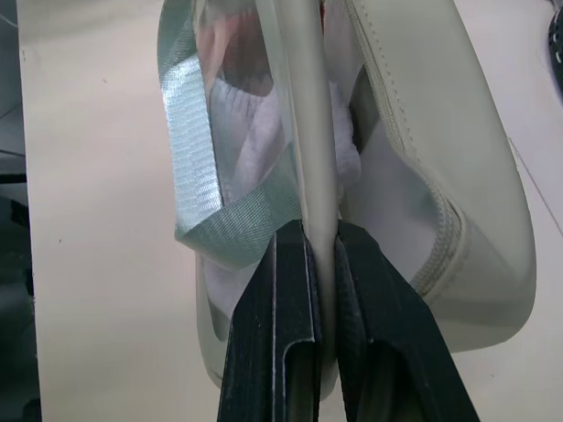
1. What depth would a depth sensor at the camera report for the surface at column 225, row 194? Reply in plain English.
From where the picture was taken, the surface at column 225, row 194 is about 6.3 inches away.
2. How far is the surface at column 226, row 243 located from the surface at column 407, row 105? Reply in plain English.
The direct distance between the surface at column 226, row 243 and the surface at column 407, row 105 works out to 3.0 inches.
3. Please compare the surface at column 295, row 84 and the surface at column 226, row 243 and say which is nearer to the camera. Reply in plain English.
Out of the surface at column 295, row 84 and the surface at column 226, row 243, closest to the camera is the surface at column 295, row 84.
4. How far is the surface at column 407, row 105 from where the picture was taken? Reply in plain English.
The distance between the lens and the surface at column 407, row 105 is 4.4 inches.
